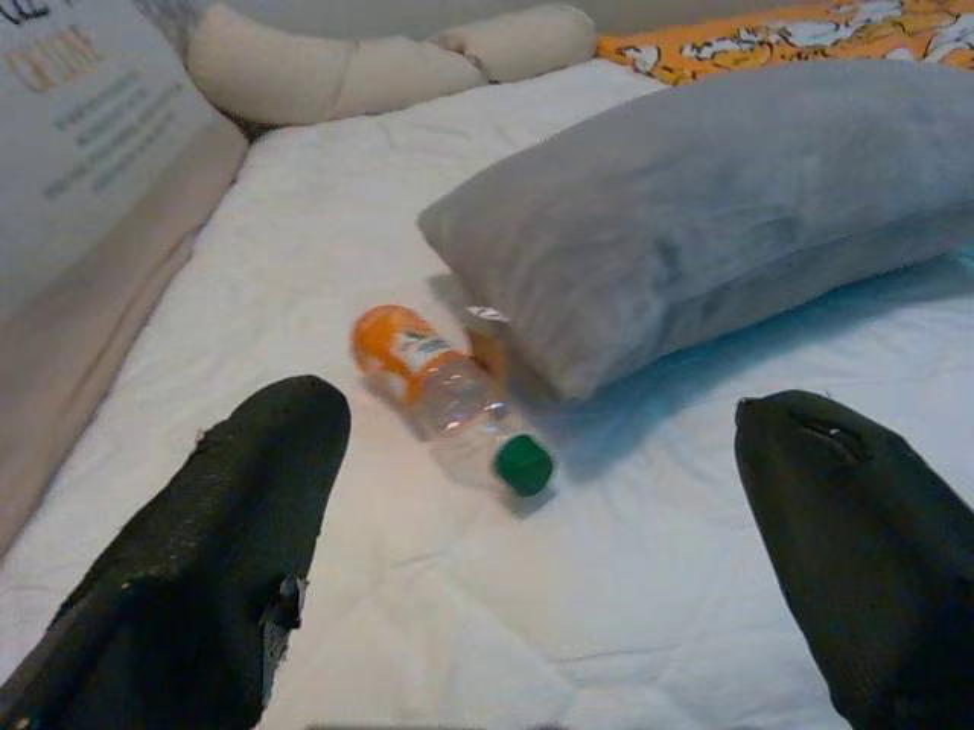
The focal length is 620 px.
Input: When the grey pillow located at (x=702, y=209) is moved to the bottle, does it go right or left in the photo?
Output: left
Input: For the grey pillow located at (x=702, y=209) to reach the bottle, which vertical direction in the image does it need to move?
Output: down
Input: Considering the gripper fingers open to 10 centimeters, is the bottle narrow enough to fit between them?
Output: yes
